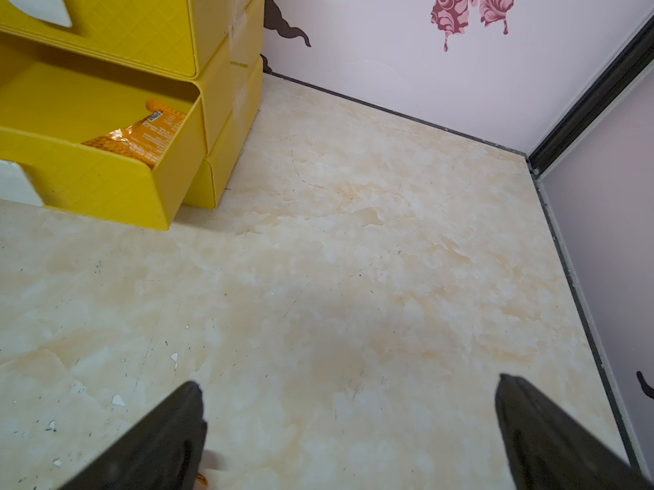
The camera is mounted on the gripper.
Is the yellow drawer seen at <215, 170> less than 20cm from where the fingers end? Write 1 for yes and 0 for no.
0
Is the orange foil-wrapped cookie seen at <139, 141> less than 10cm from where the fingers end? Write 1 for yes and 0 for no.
0
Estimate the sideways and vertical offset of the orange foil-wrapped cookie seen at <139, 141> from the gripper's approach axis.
left: 18.1cm and up: 2.9cm
